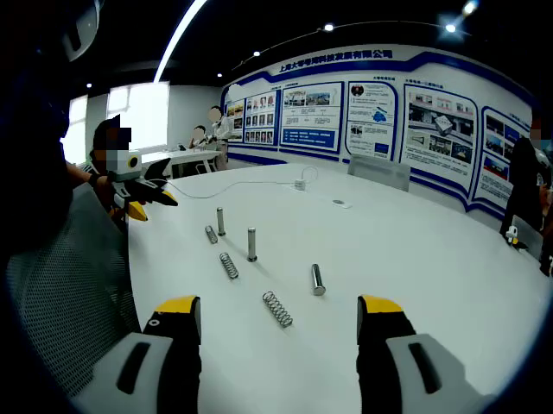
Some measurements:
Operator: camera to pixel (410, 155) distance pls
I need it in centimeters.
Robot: ~156.9 cm.
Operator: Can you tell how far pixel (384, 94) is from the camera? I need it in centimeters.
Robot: ~153.2 cm.
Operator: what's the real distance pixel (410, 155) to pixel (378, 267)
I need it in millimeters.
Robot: ~1956 mm.
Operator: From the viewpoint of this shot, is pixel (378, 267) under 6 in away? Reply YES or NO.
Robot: NO.
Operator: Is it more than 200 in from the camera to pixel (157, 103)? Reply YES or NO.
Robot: NO.
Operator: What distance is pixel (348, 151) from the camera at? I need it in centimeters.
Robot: ~214.7 cm.
